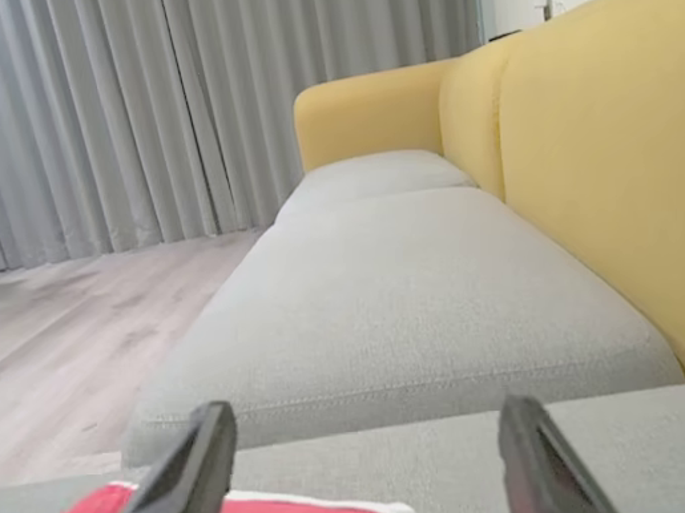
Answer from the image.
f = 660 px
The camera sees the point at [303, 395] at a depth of 613 mm.
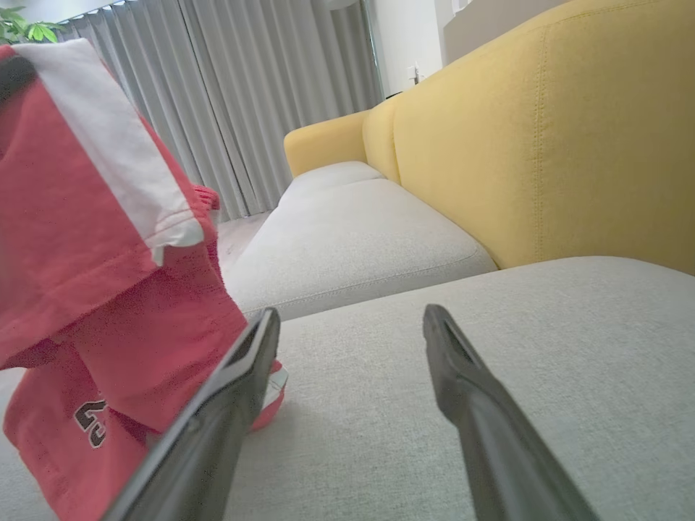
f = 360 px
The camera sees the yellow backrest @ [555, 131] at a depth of 508 mm.
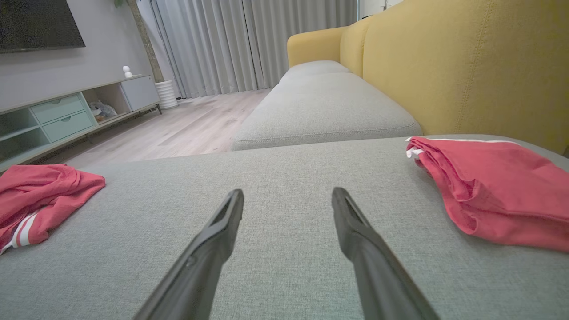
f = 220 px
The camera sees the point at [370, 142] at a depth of 419 mm.
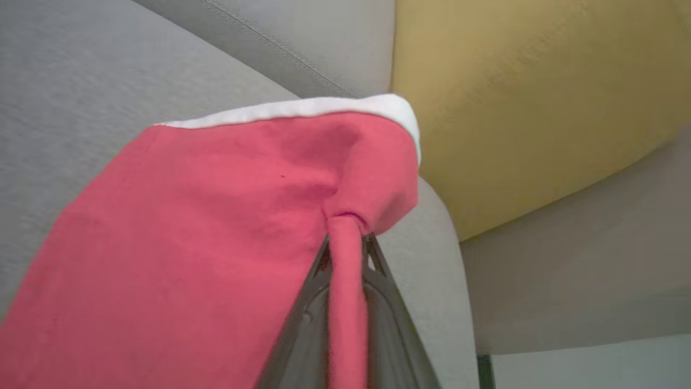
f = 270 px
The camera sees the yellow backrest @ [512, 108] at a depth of 347 mm.
